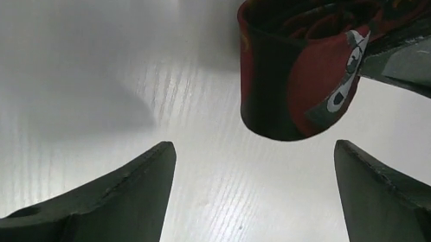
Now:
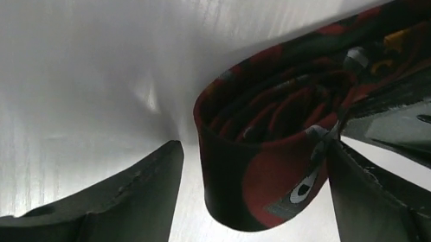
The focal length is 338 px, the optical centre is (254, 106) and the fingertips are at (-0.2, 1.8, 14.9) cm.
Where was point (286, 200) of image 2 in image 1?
[323, 108]
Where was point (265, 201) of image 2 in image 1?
[304, 107]
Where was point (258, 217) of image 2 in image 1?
[296, 123]
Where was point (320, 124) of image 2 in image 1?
[357, 30]
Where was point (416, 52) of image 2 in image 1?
out of view
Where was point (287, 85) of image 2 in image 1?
[316, 12]
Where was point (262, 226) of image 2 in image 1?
[300, 134]
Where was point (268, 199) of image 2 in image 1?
[307, 104]
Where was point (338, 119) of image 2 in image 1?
[370, 30]
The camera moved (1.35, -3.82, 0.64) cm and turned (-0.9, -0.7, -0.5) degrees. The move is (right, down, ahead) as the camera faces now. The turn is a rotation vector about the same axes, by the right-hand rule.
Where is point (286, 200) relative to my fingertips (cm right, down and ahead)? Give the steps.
Same point in image 1: (323, 108)
Lens distortion: small
With the camera's turn undone = (323, 108) rotated by (0.9, 0.7, 0.5) degrees = (327, 103)
Parallax in y = 103 - 200 = -97 px
Pixels from centre = 103 - 106 = -3 px
Depth = (focal length * move down - pixels from centre * move ahead) / parallax = (338 * (-3.82) - (-3) * 0.64) / (-97) = (-1291.16 - (-1.92)) / (-97) = -1289.24 / (-97) = 13.3 cm
Right of the camera = (x - centre x) * depth / focal length = (286 - 254) * 13.3 / 338 = 1.3 cm
Down from the camera = (y - centre y) * depth / focal length = (200 - 106) * 13.3 / 338 = 3.7 cm
Offset = (right, down, depth) - fingertips = (1.3, 3.7, 13.3) - (-0.2, 1.8, 14.9) = (1.5, 1.9, -1.6) cm
Between the fingers? maybe
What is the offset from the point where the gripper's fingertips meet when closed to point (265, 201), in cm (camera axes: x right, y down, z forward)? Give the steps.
Same point in image 1: (304, 107)
Lens distortion: small
With the camera's turn undone = (304, 107) rotated by (0.9, 0.7, 0.5) degrees = (308, 102)
Parallax in y = 102 - 201 = -99 px
Pixels from centre = 102 - 106 = -4 px
Depth = (focal length * move down - pixels from centre * move ahead) / parallax = (338 * (-3.82) - (-4) * 0.64) / (-99) = (-1291.16 - (-2.56)) / (-99) = -1288.6 / (-99) = 13.0 cm
Right of the camera = (x - centre x) * depth / focal length = (265 - 254) * 13.0 / 338 = 0.4 cm
Down from the camera = (y - centre y) * depth / focal length = (201 - 106) * 13.0 / 338 = 3.7 cm
Offset = (right, down, depth) - fingertips = (0.4, 3.7, 13.0) - (-0.2, 1.8, 14.9) = (0.6, 1.9, -1.9) cm
Between the fingers? maybe
